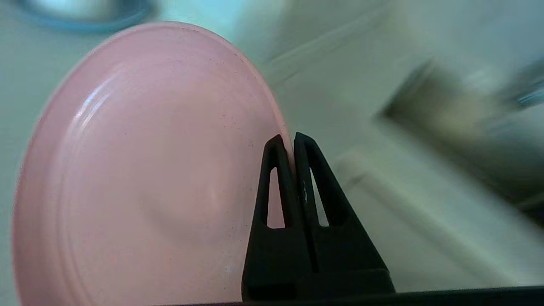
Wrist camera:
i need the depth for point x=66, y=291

174 millimeters

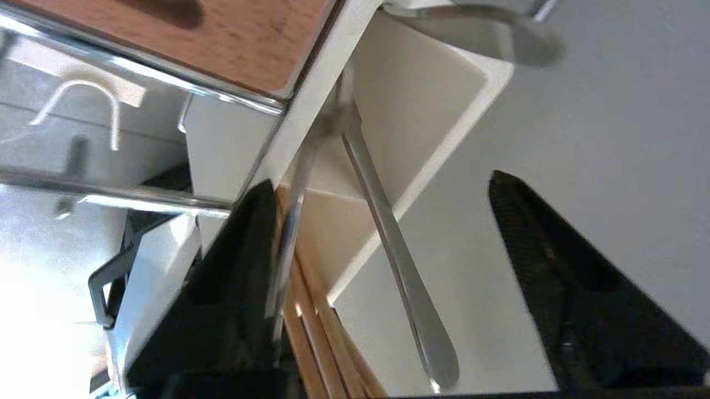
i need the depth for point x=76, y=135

652 millimeters

